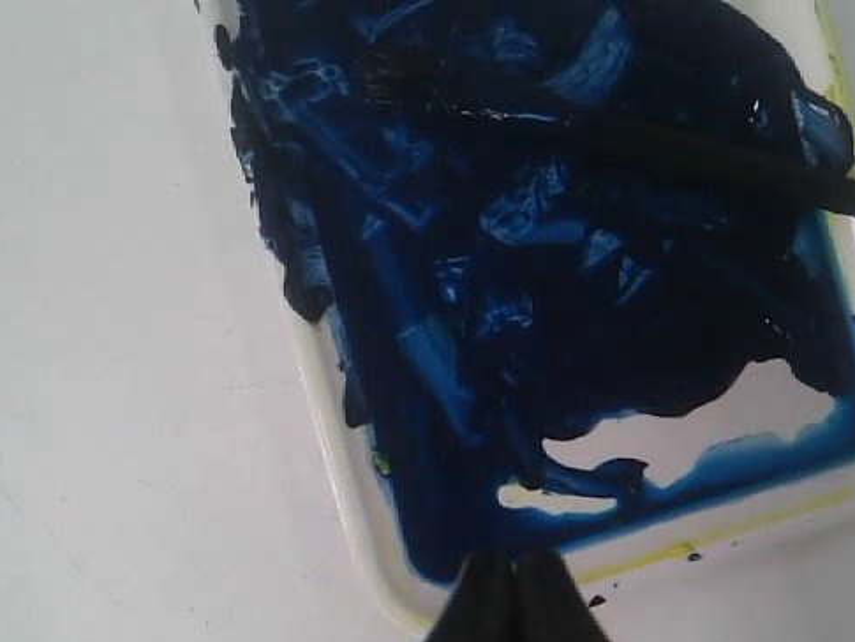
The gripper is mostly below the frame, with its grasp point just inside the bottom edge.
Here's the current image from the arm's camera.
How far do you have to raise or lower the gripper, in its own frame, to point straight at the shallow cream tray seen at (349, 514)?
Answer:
Move 5.9 centimeters down.
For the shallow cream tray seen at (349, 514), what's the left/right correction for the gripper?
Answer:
Around 4.9 centimeters to the left.
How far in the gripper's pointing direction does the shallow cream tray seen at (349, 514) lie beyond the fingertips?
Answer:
Estimated 13.4 centimeters.
